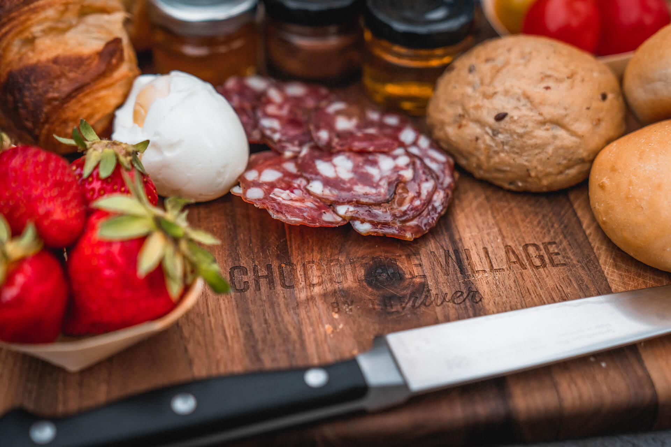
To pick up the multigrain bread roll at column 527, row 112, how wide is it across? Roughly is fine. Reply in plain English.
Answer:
A grasp on the multigrain bread roll at column 527, row 112 requires a jaw opening of about 7 cm.
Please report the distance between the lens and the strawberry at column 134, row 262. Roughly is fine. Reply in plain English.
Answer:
Along the camera's viewing axis, the strawberry at column 134, row 262 is 19 cm out.
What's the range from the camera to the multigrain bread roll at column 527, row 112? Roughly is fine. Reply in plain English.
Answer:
The multigrain bread roll at column 527, row 112 appears at a camera distance of 25 cm.
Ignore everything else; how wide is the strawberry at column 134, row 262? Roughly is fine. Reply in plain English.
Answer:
The physical width of the strawberry at column 134, row 262 comes out to 3 cm.
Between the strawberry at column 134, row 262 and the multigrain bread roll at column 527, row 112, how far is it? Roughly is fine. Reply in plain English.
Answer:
The vector from the multigrain bread roll at column 527, row 112 to the strawberry at column 134, row 262 has a length of 14 cm.
